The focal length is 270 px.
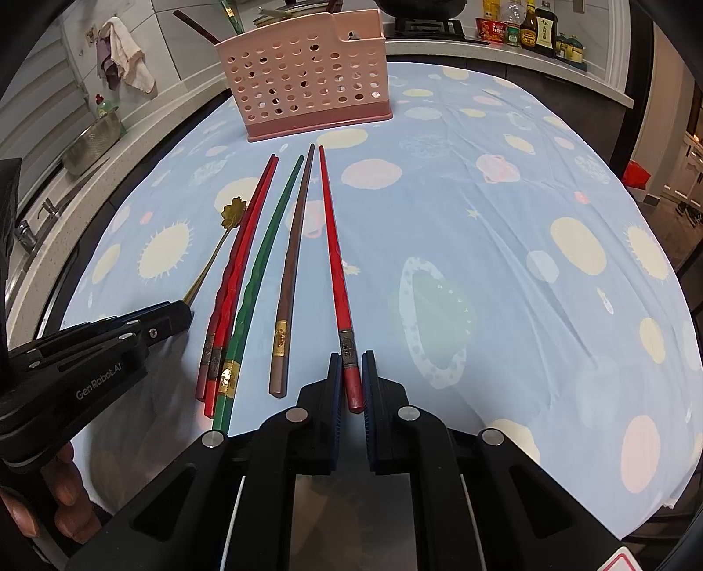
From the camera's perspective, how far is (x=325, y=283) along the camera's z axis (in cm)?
15.5

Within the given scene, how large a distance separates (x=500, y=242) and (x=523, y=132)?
0.21m

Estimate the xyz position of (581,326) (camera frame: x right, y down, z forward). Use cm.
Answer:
(13.1, 1.8, 11.6)

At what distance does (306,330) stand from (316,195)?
114 millimetres

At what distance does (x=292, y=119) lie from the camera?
0.27 meters

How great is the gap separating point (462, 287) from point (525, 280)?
0.04 metres

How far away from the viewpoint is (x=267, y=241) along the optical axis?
18.0cm

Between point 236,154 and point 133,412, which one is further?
point 236,154

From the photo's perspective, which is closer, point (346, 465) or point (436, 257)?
point (346, 465)

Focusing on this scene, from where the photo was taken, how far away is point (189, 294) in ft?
0.55

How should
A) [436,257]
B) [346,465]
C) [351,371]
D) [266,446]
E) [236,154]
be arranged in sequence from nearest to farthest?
[266,446] < [346,465] < [351,371] < [436,257] < [236,154]

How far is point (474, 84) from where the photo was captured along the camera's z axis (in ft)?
1.14

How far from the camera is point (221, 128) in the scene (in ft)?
1.15

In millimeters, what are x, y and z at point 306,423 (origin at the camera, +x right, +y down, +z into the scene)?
(-14, 37, 73)

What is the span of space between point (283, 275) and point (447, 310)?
97mm

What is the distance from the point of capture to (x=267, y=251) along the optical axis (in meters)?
0.17

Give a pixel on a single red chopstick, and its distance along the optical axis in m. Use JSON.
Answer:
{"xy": [336, 272], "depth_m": 0.157}

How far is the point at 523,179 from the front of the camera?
0.609ft
